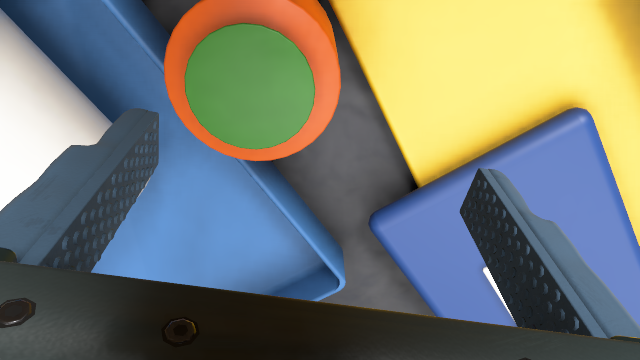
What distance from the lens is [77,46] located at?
0.965 ft

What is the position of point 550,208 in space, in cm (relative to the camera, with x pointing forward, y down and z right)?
(33.2, 2.2, 17.7)

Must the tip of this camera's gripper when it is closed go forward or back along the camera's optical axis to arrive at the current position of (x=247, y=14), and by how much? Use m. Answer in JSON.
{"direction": "forward", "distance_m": 0.061}

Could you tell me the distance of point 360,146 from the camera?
0.344 meters

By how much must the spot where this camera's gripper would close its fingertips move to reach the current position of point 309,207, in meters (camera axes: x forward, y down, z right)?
(0.221, 0.029, -0.009)

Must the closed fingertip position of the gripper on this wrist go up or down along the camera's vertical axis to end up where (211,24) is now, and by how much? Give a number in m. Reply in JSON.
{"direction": "up", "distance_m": 0.072}

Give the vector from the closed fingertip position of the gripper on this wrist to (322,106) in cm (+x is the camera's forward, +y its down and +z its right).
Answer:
(8.7, -3.6, 0.1)

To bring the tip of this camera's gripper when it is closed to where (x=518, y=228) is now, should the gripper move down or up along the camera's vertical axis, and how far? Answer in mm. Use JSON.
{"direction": "down", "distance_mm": 19}

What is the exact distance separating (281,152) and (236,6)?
8.3 cm

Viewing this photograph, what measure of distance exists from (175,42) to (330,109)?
0.088 metres

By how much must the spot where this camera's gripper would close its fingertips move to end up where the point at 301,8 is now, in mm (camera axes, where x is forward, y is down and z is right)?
(63, -80, -9)

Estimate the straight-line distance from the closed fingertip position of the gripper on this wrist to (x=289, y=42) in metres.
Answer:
0.088

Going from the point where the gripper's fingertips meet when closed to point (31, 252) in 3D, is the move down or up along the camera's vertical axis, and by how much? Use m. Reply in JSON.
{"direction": "down", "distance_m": 0.019}

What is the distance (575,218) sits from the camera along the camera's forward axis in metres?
0.337

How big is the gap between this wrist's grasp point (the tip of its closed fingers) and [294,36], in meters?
0.095

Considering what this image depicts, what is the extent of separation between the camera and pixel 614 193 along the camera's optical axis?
0.327 metres

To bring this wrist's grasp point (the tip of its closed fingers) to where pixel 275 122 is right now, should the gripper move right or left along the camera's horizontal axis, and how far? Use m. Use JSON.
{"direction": "left", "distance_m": 0.024}

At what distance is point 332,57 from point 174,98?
89 millimetres

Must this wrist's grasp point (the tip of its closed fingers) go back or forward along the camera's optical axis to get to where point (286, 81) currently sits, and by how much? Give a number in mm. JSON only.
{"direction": "forward", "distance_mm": 68}

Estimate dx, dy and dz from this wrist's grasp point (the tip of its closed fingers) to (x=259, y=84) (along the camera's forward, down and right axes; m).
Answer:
(0.068, -0.044, -0.031)
